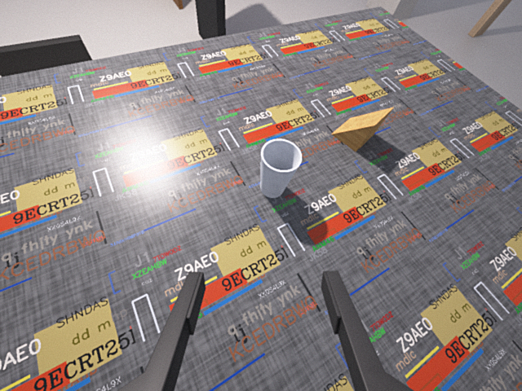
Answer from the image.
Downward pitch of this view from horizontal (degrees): 61
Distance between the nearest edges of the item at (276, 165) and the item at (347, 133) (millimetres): 181
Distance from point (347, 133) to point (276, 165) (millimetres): 193
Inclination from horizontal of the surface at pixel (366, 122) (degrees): 49
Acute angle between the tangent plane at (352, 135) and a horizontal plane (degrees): 90
